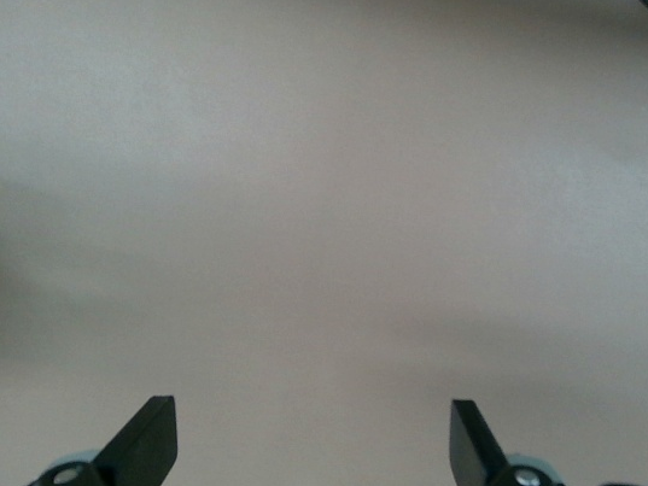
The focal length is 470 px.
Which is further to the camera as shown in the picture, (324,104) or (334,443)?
(334,443)

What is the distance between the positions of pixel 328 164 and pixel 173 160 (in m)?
0.187

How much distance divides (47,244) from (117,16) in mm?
285

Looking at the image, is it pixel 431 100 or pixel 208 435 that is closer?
pixel 431 100

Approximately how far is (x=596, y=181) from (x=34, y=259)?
0.697 m

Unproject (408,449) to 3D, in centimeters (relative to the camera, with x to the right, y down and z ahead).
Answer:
(10.9, 26.5, 59.4)

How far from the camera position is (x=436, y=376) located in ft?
1.919

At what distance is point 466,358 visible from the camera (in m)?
0.582

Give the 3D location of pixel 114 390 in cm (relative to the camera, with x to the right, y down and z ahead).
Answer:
(-26.2, 18.4, 59.6)

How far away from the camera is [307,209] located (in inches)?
22.43

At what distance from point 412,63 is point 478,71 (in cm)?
8.1

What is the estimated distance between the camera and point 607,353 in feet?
1.890

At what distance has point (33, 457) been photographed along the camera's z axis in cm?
60.7

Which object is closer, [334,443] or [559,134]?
[559,134]

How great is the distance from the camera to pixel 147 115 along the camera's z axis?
1.851 ft

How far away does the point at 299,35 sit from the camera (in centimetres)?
55.1

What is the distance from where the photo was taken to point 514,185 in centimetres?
56.0

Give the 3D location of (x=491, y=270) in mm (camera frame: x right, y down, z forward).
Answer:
(209, 34, 571)

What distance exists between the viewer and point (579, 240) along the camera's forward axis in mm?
564

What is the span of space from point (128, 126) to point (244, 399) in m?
0.363

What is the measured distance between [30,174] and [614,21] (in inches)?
28.62
